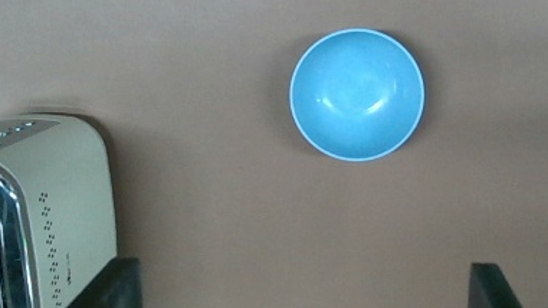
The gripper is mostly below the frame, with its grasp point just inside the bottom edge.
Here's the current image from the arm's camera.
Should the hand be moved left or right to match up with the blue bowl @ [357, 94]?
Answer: right
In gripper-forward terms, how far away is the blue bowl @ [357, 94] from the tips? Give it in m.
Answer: 0.448 metres
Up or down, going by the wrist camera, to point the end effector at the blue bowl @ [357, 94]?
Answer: up
